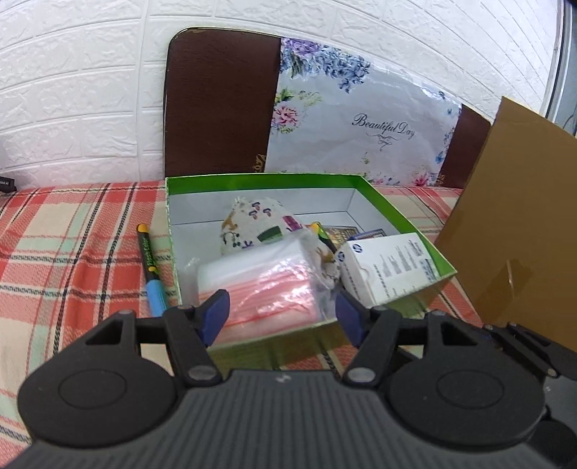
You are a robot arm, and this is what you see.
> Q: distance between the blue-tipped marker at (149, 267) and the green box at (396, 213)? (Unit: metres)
0.303
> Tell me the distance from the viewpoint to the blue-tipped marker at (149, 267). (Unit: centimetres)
24.8
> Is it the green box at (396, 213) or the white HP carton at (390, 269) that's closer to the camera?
white HP carton
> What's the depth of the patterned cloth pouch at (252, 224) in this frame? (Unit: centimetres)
25.1
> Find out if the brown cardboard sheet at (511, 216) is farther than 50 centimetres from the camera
no
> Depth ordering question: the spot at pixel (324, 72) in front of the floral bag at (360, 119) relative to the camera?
yes
